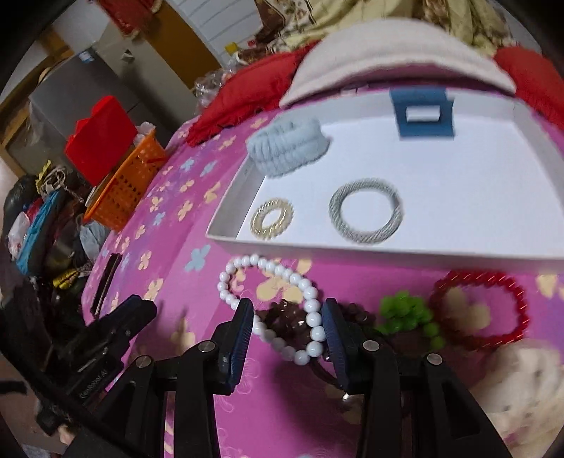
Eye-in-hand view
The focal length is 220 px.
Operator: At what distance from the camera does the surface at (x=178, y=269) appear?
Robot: 24.3 centimeters from the camera.
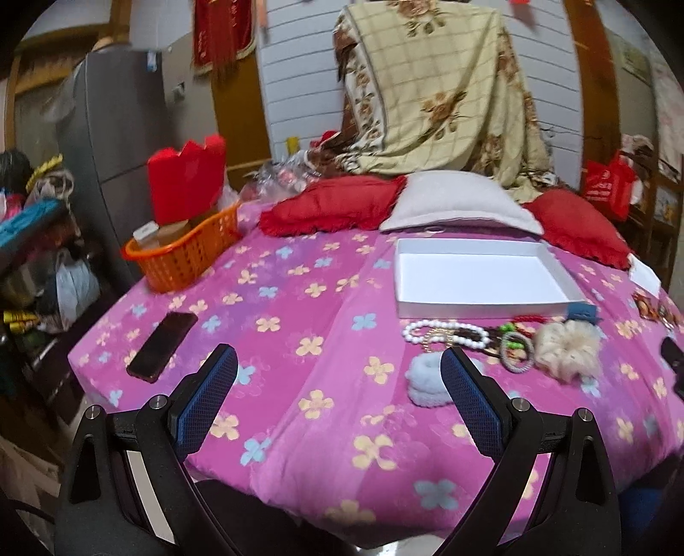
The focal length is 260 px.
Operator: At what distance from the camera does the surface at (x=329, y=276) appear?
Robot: 50.4 centimeters from the camera.
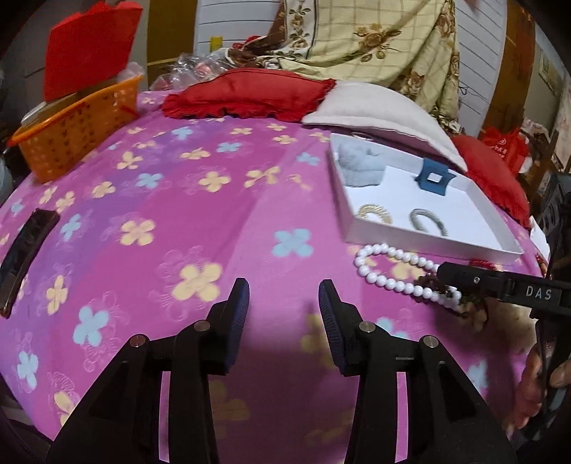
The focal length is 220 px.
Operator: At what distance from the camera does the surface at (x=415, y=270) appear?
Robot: 19.2 centimeters from the camera.
